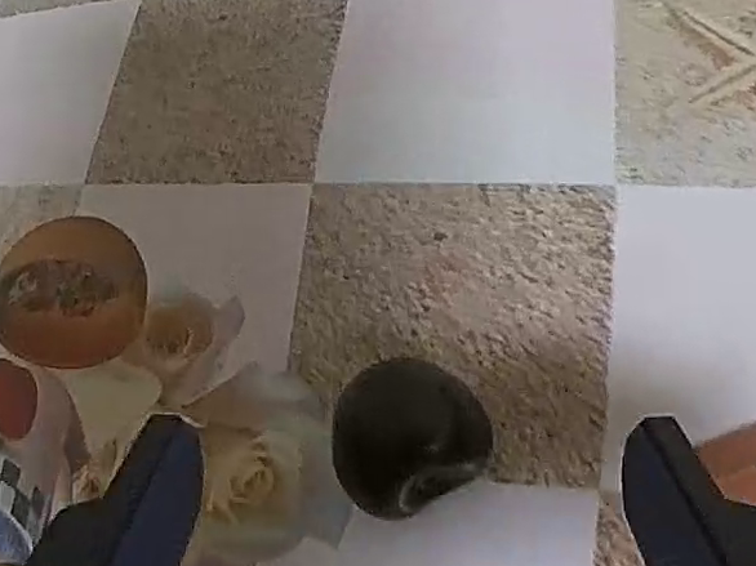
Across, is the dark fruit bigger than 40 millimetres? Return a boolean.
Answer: False
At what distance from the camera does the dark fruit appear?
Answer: From the lens, the dark fruit is about 129 millimetres away.
